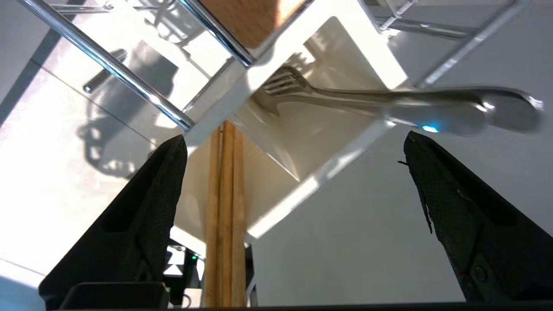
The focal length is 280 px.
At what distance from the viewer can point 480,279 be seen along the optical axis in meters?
0.076

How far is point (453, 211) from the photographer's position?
0.280ft

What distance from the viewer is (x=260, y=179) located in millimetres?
194

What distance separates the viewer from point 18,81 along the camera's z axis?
61.6 cm

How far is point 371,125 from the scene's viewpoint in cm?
15.8

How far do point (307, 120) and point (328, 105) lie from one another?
19 millimetres

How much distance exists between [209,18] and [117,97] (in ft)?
2.146

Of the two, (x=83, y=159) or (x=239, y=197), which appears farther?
(x=83, y=159)

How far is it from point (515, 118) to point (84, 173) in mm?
875

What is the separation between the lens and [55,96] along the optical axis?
646mm

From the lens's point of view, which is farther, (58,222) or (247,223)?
(58,222)

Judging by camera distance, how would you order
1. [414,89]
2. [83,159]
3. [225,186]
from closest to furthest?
[414,89]
[225,186]
[83,159]

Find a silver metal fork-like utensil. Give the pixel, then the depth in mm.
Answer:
(388, 101), 153 mm

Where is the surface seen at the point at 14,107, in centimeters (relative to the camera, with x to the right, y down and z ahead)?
(-59.8, -12.0, 64.2)

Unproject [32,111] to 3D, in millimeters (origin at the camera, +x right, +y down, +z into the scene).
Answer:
(-568, -112, 653)

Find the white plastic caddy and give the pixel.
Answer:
(341, 64)

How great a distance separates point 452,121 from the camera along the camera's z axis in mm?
126

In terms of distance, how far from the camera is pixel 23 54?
573mm

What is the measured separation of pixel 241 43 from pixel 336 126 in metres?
0.079

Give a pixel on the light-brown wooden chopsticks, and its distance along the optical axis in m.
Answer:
[224,216], 0.183 m
